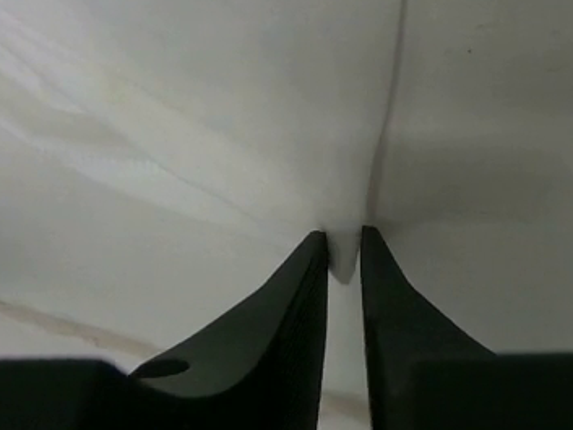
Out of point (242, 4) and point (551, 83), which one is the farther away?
point (242, 4)
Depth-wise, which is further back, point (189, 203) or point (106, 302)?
point (106, 302)
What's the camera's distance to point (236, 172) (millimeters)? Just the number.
170
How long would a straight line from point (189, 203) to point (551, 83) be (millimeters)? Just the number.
110
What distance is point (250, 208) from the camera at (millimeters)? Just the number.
174
